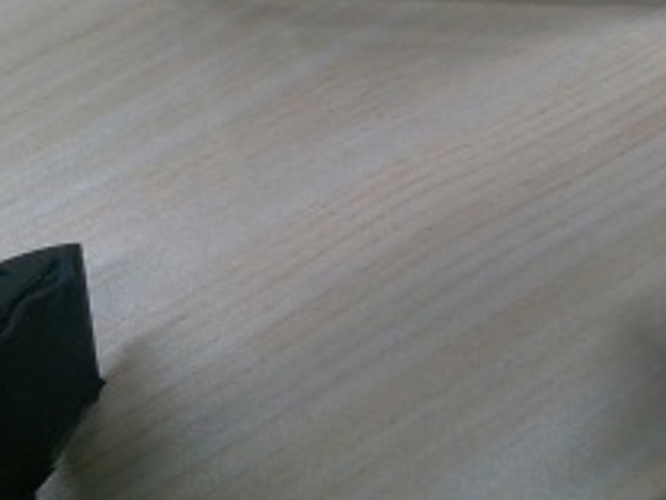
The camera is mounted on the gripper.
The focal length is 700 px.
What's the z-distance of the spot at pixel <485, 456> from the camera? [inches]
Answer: 3.9 in
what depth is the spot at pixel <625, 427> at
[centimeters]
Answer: 9.9 cm
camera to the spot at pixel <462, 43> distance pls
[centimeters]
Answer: 13.0 cm
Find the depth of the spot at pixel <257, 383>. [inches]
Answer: 4.1 in
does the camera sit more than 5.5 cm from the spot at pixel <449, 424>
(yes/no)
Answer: Yes
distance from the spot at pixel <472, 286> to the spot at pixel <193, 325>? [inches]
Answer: 1.7 in
